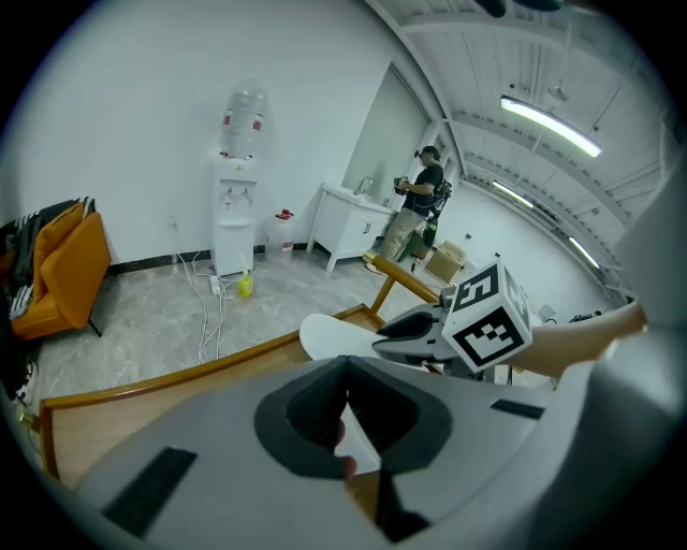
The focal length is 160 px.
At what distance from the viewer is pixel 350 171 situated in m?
1.716

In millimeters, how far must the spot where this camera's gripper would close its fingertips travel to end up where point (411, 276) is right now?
253

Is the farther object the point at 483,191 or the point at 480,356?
the point at 483,191

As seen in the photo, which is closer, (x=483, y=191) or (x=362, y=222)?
(x=362, y=222)

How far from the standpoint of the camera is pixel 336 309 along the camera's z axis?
4.249ft

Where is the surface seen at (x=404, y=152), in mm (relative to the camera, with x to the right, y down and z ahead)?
(985, -1950, 2104)

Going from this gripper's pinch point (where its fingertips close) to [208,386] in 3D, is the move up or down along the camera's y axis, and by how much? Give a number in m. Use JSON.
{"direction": "down", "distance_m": 0.091}

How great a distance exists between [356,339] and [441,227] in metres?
5.626

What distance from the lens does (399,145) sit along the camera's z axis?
6.411 ft

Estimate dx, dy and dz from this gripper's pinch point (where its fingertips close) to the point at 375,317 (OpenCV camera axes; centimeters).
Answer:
(7.1, 4.7, 26.2)

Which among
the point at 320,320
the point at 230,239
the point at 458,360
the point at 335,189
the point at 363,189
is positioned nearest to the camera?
the point at 458,360

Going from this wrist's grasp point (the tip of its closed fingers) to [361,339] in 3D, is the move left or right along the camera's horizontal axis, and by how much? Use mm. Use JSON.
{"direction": "right", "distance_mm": 23}

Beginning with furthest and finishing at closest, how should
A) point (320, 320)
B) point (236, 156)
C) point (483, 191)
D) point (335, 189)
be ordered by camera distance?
point (483, 191) > point (335, 189) > point (236, 156) > point (320, 320)

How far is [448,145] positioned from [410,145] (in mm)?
1407

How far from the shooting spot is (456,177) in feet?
11.957

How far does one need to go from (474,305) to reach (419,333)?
5.25 inches

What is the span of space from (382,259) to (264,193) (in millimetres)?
1317

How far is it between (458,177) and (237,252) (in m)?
5.681

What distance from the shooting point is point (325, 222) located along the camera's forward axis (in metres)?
1.643

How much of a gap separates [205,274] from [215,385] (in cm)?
128.6

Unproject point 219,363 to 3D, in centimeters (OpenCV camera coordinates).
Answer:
(-16.7, 12.1, 17.4)

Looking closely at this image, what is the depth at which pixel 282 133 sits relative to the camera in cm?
98.6

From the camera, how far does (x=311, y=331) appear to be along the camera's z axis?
0.252 meters

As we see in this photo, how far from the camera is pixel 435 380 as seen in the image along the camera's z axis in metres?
0.062

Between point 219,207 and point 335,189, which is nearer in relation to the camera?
point 219,207

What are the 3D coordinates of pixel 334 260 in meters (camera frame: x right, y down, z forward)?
(-0.077, -0.150, 1.651)

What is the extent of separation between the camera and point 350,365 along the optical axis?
0.096m
